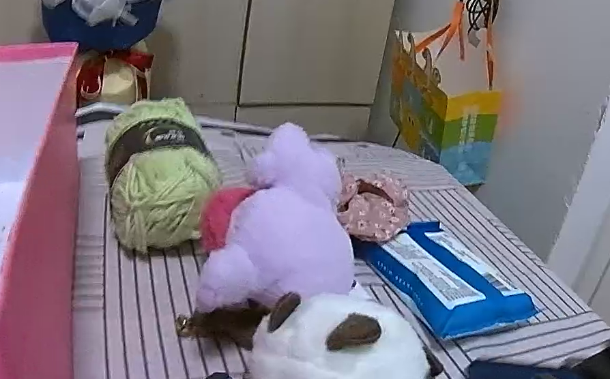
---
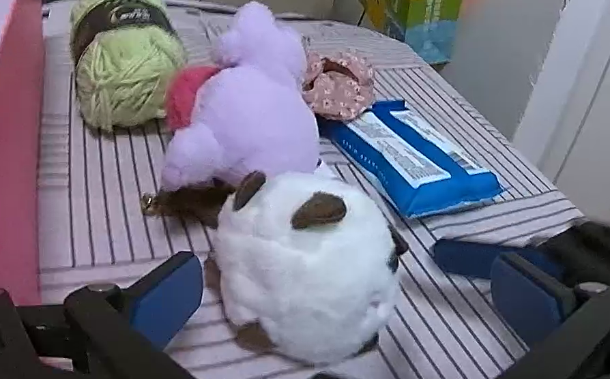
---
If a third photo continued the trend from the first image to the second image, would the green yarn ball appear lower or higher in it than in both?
higher

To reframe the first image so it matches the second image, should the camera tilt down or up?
down

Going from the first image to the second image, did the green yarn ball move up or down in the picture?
up

